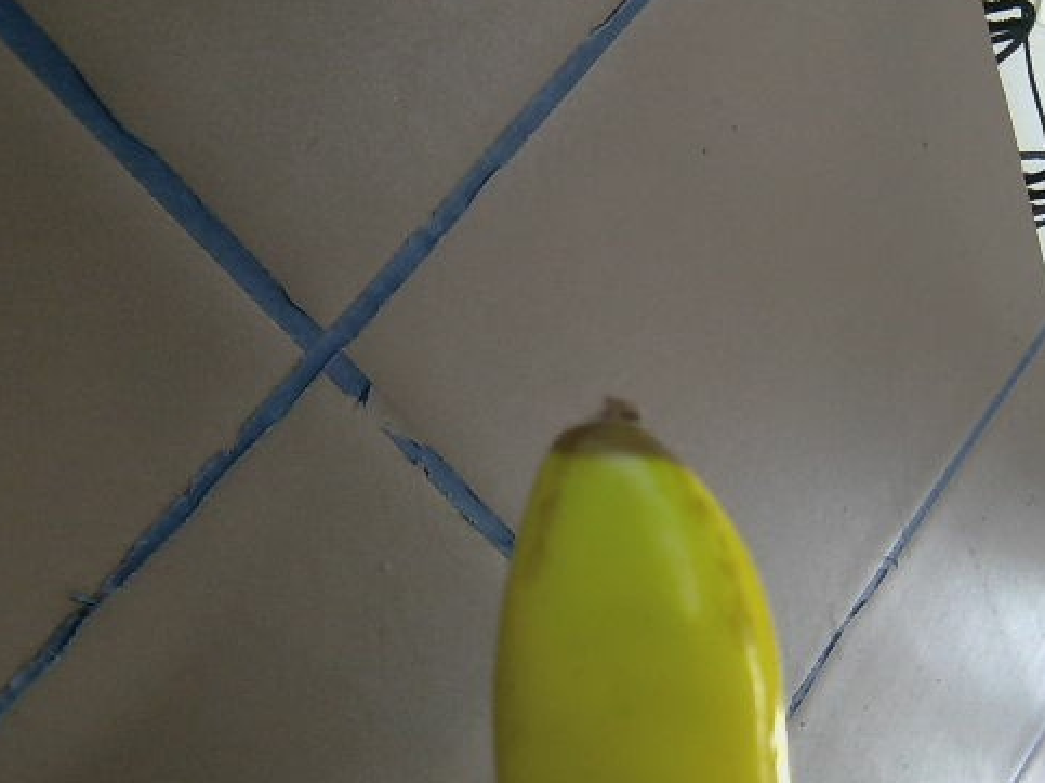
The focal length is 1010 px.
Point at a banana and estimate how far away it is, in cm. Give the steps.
Position in the image: (641, 740)
Opposite edges: (496, 705), (780, 681)
Apparent span = √((780 − 496)² + (705 − 681)²) = 285 px
True span ≈ 3.4 cm
Distance from the camera = focal length × true span ÷ apparent span = 1010 × 3.4 ÷ 285 = 12.0 cm
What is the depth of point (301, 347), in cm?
34.3
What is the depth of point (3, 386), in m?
0.29
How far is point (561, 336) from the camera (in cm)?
41.8
